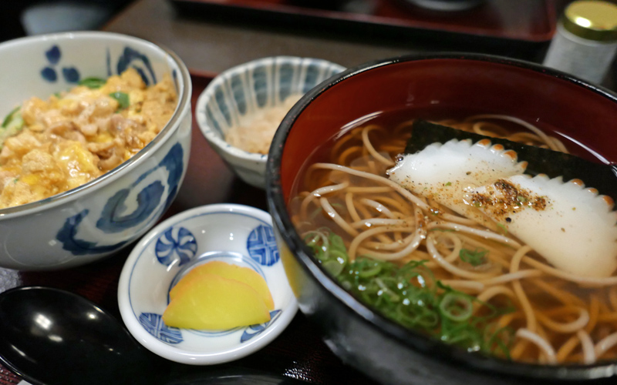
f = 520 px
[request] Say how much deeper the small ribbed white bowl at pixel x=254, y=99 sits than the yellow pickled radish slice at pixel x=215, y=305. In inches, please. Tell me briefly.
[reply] The small ribbed white bowl at pixel x=254, y=99 sits 5.1in further back.
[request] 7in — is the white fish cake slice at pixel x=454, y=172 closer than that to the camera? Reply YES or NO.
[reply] NO
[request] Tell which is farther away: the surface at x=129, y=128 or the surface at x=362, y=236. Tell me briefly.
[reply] It's the surface at x=129, y=128.
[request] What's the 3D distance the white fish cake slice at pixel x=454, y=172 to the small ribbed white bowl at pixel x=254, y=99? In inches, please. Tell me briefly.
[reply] Somewhere around 6.8in.
